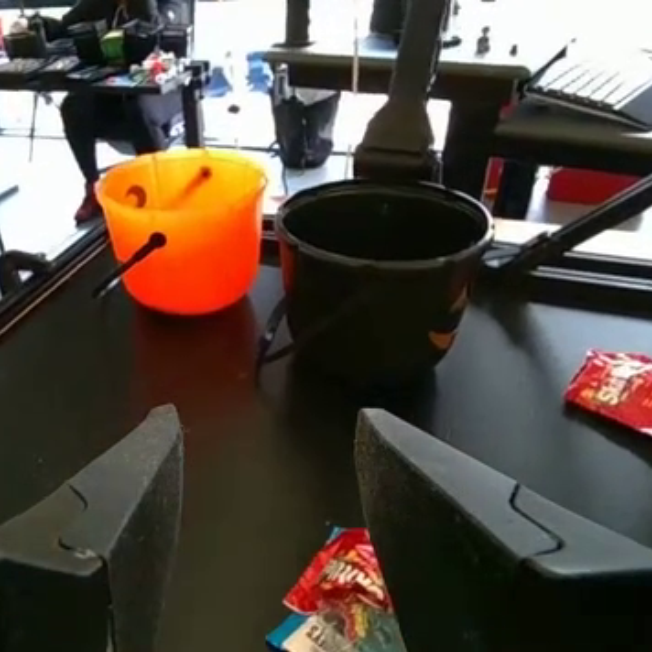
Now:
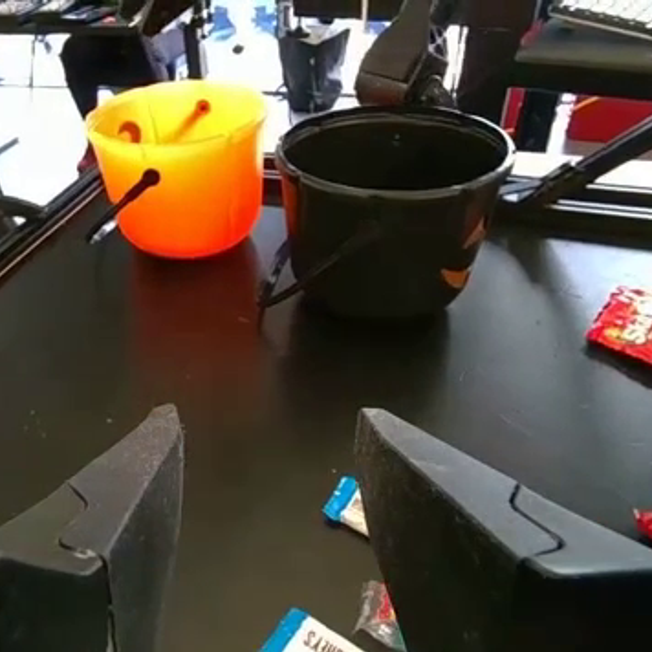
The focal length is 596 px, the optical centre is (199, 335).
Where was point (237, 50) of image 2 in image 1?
[233, 110]
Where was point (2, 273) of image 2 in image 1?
[11, 324]
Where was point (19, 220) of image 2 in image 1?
[26, 274]
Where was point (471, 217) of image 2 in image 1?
[455, 285]
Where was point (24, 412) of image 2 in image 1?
[32, 461]
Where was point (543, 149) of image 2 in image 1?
[523, 213]
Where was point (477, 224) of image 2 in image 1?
[461, 291]
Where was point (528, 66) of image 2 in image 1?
[507, 139]
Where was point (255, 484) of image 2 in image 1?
[254, 534]
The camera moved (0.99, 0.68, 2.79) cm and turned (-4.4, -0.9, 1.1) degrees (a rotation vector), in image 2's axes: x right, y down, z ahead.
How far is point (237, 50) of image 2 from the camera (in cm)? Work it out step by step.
Same point in image 1: (233, 110)
Lens distortion: small
Without the rotation = (233, 110) rotated by (4.4, 0.9, -1.1) degrees = (239, 55)
Parallax in y = 55 - 50 = 5 px, too small to triangulate
Depth ~ 249.6 cm
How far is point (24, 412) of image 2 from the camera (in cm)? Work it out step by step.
Same point in image 1: (32, 461)
Lens distortion: small
Without the rotation = (32, 461) rotated by (4.4, 0.9, -1.1) degrees = (46, 416)
Parallax in x = 46 - 24 = 22 px
Pixels from centre = 46 - 199 = -153 px
Depth = (focal length * move right - pixels from centre * move ahead) / parallax = (596 * 0.99 - (-153) * 2.79) / 22 = (590.04 - (-426.87)) / 22 = 1016.91 / 22 = 46.2 cm
